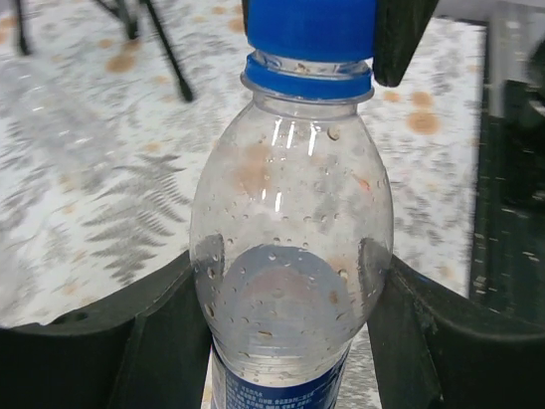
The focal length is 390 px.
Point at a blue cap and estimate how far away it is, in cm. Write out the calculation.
Location: (304, 20)
Endpoints: (249, 15), (374, 26)
Apparent span = √((374 − 249)² + (26 − 15)²) = 125 px
Physical span ≈ 2.6 cm
Depth = focal length × physical span ÷ apparent span = 390 × 2.6 ÷ 125 = 8.1 cm
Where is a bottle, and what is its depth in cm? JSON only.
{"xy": [293, 217], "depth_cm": 9.1}
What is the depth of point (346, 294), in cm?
10.0
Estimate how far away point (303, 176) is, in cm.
9.1
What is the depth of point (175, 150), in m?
0.441
